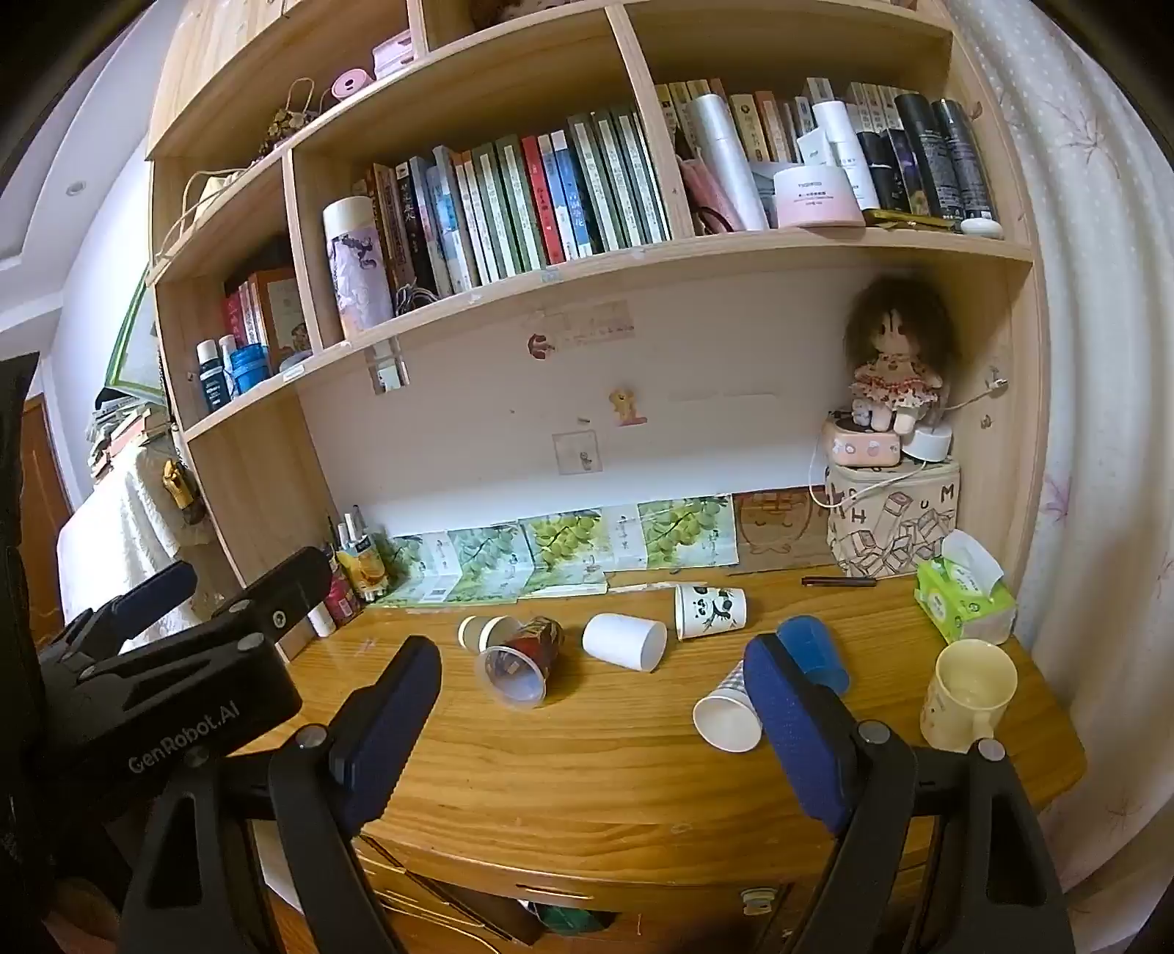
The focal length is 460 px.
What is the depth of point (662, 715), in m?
0.463
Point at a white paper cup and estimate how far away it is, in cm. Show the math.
Pixel: (621, 641)
Edges: (583, 634), (664, 648)
Span in the image = √((664 − 583)² + (648 − 634)²) = 82 px
Real span ≈ 10.2 cm
Distance = focal length × real span ÷ span in the image = 460 × 10.2 ÷ 82 = 57.2 cm
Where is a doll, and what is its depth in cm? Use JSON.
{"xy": [899, 339], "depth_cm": 46.5}
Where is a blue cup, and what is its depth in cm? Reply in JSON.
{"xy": [805, 637], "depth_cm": 44.1}
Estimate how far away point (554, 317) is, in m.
0.639
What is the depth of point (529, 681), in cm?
54.1
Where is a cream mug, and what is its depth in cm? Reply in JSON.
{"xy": [968, 690], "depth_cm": 32.0}
